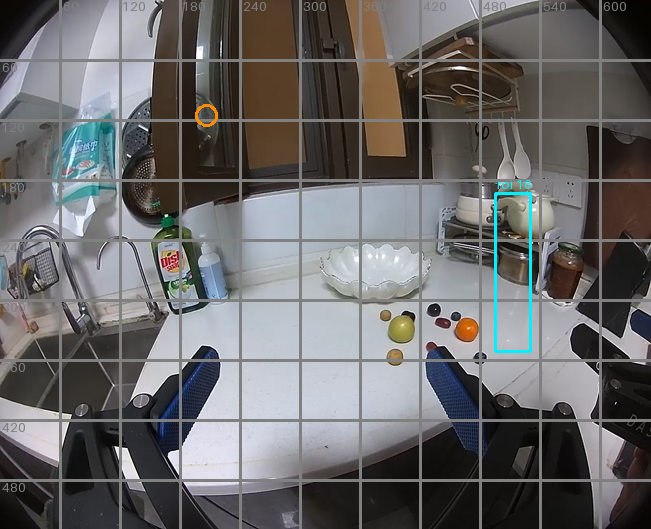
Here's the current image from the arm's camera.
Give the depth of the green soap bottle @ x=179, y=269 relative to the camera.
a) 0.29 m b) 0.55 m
b
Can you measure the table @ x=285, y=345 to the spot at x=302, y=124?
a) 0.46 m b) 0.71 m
b
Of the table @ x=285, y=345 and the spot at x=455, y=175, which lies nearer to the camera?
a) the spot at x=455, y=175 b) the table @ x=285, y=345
b
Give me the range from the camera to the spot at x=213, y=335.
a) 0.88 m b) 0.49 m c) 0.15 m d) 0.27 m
b
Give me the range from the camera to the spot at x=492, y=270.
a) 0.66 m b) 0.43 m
a
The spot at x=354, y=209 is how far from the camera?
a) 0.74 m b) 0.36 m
a
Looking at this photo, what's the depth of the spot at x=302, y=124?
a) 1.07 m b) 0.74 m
b
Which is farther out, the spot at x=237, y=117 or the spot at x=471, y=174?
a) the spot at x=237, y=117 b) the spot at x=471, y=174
b
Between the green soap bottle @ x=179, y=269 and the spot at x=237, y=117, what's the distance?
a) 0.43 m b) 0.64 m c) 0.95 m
a
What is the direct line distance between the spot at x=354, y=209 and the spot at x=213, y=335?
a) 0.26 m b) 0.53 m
b
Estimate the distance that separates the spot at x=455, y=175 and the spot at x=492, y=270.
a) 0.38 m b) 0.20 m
a
